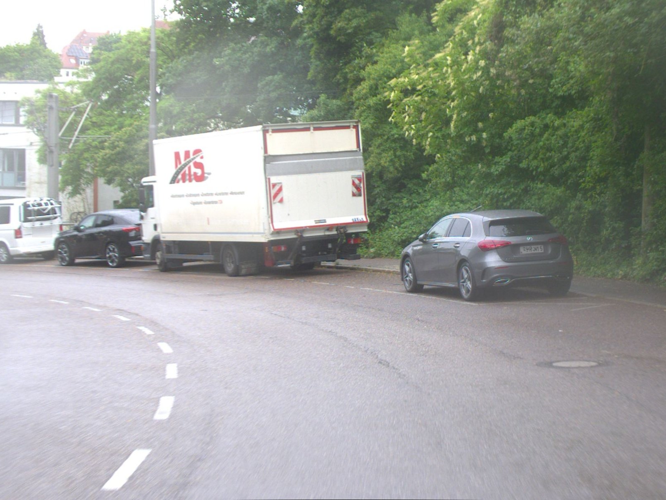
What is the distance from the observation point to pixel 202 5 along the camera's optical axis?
194 ft

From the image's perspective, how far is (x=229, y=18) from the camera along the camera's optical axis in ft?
194

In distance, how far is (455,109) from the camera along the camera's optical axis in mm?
31849

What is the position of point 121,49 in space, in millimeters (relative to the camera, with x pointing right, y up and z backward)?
(-10398, 9797, -70321)

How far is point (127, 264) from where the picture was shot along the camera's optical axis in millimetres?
39743

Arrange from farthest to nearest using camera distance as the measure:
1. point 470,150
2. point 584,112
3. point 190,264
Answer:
point 190,264, point 470,150, point 584,112

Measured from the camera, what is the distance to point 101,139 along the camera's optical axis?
67.2 metres

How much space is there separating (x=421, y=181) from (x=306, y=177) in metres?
6.54

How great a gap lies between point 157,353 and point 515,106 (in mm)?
17236

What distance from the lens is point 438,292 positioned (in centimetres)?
2471

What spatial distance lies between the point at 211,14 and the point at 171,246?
92.6 feet

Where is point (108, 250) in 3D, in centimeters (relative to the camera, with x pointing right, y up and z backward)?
(-621, -1, -3949)

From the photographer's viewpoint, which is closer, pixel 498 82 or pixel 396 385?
pixel 396 385

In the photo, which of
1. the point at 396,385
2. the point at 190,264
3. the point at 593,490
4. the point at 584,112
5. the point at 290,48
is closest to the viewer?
the point at 593,490

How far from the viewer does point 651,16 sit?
69.0 ft

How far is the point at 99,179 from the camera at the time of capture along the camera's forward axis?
68.8 meters

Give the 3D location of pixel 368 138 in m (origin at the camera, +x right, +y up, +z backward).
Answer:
(0.80, 2.50, -32.10)

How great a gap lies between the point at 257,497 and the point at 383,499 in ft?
2.29

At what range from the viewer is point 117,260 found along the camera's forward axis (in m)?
41.6

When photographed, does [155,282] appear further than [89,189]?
No

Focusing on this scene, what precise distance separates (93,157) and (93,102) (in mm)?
2605

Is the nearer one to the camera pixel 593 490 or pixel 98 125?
pixel 593 490

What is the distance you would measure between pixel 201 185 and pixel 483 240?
13.1 metres
